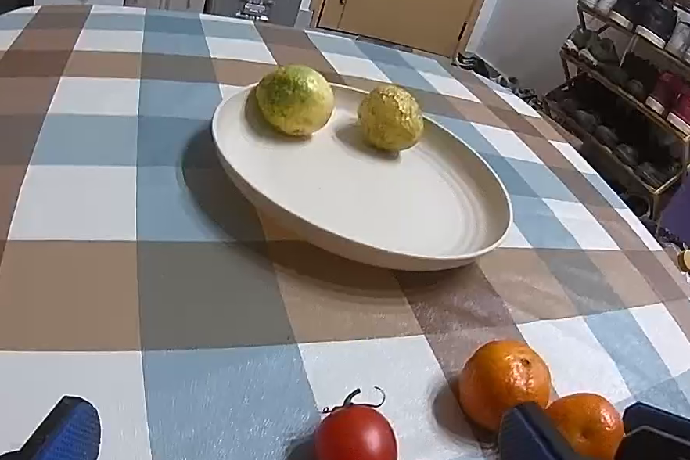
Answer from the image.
Judged by actual dimensions rather than image size, the smaller of the green-yellow fruit seen at 296,98 and the red tomato seen at 357,447 is the red tomato.
Pushing the cream plate seen at 430,203 to the red tomato seen at 357,447 moves it, in depth from the camera, closer
Seen from the camera, the offset of the cream plate seen at 430,203 from the green-yellow fruit seen at 296,98 is 9 cm right, 7 cm down and 1 cm forward.
Vertical direction in the photo, the red tomato seen at 357,447 to the cream plate seen at 430,203: up.
